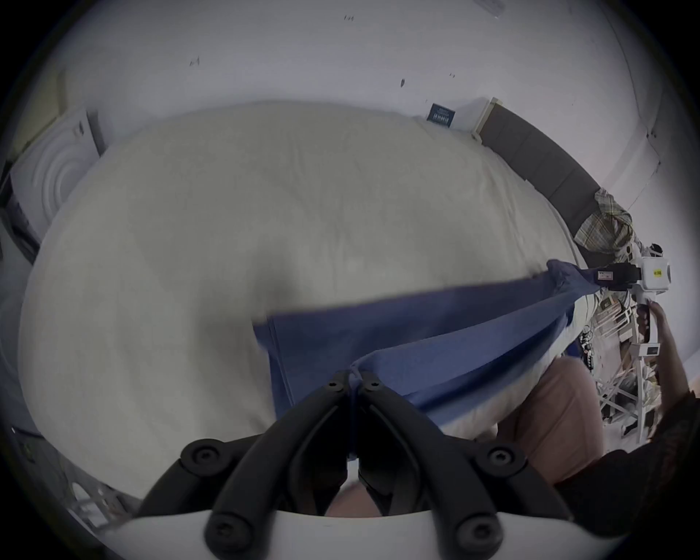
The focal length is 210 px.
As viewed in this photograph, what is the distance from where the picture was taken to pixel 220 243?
23.4 cm

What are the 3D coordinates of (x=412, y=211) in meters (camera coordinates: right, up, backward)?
(0.111, 0.124, -0.348)

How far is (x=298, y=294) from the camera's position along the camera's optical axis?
0.741ft

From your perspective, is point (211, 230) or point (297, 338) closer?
point (297, 338)

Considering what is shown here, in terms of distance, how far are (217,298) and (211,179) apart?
9.36 inches

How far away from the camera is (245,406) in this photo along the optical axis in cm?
15.8

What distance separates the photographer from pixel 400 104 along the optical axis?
820mm

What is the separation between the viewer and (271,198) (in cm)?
28.9

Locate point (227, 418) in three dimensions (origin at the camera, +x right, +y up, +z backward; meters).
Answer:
(-0.117, -0.131, -0.147)

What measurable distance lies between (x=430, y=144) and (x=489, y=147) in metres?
0.701

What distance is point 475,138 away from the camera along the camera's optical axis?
94.7 centimetres

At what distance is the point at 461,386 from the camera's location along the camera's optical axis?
8.37 inches

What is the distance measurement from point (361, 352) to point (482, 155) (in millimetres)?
1013

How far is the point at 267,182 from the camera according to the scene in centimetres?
30.7

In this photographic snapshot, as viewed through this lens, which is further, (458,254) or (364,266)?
(458,254)

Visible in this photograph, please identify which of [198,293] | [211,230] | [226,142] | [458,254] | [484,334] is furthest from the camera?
[226,142]

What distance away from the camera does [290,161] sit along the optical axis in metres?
0.350

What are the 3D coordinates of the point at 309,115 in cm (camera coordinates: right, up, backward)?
(-13.6, 54.6, -53.8)

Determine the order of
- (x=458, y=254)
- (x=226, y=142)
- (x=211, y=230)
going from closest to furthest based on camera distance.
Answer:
(x=211, y=230) < (x=458, y=254) < (x=226, y=142)

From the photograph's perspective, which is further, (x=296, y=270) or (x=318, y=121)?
(x=318, y=121)

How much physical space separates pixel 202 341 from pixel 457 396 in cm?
29.4

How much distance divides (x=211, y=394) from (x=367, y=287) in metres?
0.210

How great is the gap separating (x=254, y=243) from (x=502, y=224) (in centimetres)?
54.4
